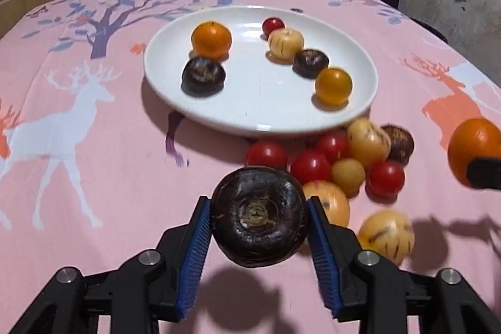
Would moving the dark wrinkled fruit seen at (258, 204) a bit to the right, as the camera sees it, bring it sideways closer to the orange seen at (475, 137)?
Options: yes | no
yes
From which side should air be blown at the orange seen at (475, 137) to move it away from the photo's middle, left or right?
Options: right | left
left
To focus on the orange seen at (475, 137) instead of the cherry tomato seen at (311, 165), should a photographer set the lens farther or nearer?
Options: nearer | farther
nearer
